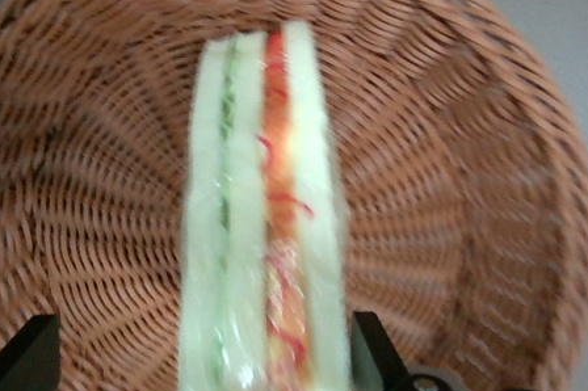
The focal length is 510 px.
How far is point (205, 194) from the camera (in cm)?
17.2
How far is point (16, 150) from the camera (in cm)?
23.9
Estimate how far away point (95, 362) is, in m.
0.27
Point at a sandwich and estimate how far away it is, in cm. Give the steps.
Pixel: (265, 235)
Opposite edges: (183, 225), (345, 225)
Apparent size = 345 - 183 = 162 px
True size ≈ 5.4 cm
Depth = focal length · true size / apparent size = 510 · 5.4 / 162 = 17.0 cm
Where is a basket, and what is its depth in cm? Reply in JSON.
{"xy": [24, 141], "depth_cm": 23.9}
